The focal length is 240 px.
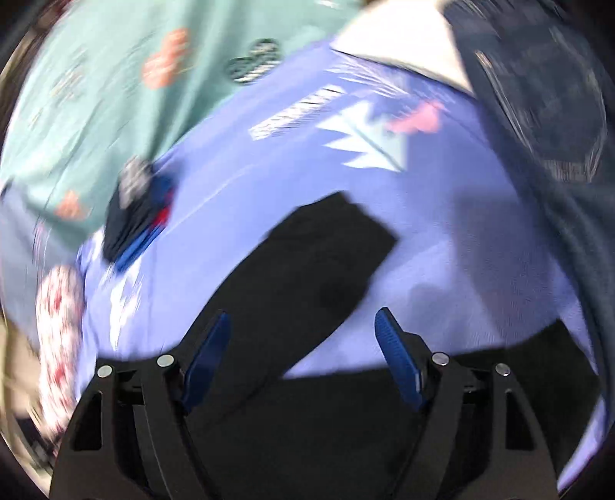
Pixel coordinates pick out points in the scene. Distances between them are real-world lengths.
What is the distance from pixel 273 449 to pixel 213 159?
1.519ft

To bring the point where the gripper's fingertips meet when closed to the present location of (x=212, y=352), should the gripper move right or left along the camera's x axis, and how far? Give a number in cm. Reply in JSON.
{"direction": "left", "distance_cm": 3.9}

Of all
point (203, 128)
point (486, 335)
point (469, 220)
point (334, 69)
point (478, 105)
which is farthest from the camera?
point (203, 128)

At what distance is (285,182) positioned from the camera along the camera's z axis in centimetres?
30.3

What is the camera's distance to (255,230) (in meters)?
0.29

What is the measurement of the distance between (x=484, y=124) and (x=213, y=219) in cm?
40.1

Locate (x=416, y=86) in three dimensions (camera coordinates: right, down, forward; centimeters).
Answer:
(17.4, -25.5, 27.0)

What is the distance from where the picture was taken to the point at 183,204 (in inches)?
15.83

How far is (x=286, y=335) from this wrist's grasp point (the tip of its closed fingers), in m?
0.08

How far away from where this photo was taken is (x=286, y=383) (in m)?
0.18

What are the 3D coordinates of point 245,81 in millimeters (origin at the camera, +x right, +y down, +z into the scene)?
(-153, -437, 480)

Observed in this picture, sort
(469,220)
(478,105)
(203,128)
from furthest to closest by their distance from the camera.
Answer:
(203,128) → (478,105) → (469,220)

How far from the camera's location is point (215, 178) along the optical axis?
0.39 m

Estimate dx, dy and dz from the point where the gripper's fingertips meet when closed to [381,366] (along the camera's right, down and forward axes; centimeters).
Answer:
(5.4, 4.7, 2.1)

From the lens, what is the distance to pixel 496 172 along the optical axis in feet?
0.54

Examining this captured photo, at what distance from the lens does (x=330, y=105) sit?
0.34 m

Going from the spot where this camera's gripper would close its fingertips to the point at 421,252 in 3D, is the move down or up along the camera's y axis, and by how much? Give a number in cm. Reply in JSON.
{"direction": "up", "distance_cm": 3.5}

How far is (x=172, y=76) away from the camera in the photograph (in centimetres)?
37.9

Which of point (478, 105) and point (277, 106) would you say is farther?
point (277, 106)

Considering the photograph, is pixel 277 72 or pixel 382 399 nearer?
pixel 382 399

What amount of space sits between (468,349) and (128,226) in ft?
1.71

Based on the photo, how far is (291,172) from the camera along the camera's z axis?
12.12 inches

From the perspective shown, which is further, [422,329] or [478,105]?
[478,105]

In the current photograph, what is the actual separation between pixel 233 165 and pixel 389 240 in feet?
0.98

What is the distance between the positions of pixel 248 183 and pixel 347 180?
159 millimetres

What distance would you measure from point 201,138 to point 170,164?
4.23 inches

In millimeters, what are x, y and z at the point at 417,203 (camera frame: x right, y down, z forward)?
(105, -44, 198)
